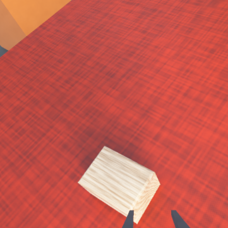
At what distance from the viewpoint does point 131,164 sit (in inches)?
7.82

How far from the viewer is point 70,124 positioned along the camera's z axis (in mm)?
280

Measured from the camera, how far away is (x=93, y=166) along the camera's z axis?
0.683 ft

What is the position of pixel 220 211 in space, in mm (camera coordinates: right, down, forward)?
(79, 74, 186)

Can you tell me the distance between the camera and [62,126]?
281 mm

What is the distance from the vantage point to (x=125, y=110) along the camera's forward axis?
268 mm

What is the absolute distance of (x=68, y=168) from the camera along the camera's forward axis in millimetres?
249

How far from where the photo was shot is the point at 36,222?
0.228 m

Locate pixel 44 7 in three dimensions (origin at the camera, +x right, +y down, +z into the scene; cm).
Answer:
(-35.3, -54.8, 137.0)

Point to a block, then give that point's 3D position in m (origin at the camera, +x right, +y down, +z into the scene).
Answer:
[120,182], at (0.005, 0.051, 0.193)

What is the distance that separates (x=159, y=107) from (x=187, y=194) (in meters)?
0.092

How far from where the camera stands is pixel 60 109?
29.6cm
